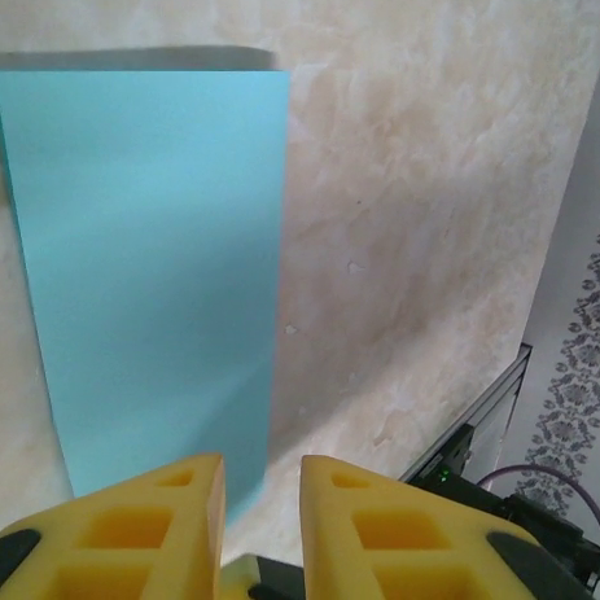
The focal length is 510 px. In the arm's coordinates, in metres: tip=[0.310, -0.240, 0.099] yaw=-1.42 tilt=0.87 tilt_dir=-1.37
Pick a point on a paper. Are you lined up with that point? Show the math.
Paper: pixel (150, 263)
Where the gripper would land if lowered straight down: (41, 339)
Offset right in the image ≈ 0.038 m
Offset up in the image ≈ 0.011 m
Image right, in the arm's axes = (cos(yaw), sin(yaw)) = (cos(-1.42), sin(-1.42)) = (0.150, -0.989)
Image up, in the arm's axes = (-sin(yaw), cos(yaw)) = (0.989, 0.150)
Move = offset right * image right + offset up * image up = 0.038 * (0.150, -0.989) + 0.011 * (0.989, 0.150) = (0.017, -0.036) m
Goal = tip + move = (0.310, -0.240) + (0.017, -0.036) = (0.327, -0.276) m
Distance to move = sqrt(0.017^2 + (-0.036)^2) = 0.040 m
Lined up (within 0.02 m)? 0.040 >= 0.02, so no
